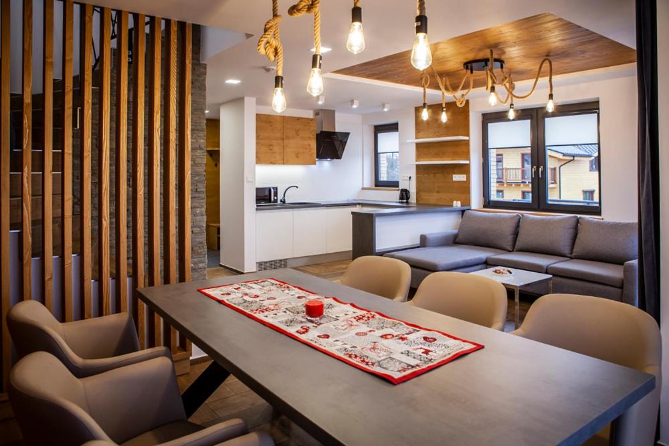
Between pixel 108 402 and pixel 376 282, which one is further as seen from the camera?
pixel 376 282

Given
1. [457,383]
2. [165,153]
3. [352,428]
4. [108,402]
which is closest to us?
[352,428]

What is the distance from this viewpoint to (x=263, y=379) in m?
1.41

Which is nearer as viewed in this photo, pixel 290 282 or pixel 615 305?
pixel 615 305

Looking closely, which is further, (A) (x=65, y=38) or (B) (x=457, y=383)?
(A) (x=65, y=38)

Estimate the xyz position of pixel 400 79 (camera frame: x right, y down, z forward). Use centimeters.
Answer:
(76, -166, 564)

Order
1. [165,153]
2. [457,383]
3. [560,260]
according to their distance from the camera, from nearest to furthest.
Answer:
[457,383] → [165,153] → [560,260]

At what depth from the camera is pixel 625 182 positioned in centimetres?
514

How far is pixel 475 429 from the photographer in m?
1.11

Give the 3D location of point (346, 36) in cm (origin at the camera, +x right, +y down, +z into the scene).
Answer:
(9, -133, 346)

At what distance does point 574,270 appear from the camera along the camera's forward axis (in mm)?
4594

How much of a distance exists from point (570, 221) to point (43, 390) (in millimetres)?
5284

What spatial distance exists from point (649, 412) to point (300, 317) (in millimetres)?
1311

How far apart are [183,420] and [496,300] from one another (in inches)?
58.7

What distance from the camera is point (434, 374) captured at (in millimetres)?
1435

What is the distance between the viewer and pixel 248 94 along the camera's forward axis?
19.8 ft

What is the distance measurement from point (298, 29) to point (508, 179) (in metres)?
4.13

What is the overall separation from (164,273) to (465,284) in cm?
203

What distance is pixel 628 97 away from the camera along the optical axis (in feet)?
16.6

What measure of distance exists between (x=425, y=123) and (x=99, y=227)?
5.13 meters

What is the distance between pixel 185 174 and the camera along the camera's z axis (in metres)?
3.36

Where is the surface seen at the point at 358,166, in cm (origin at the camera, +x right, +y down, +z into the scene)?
(43, -99, 853)

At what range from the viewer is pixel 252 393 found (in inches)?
120
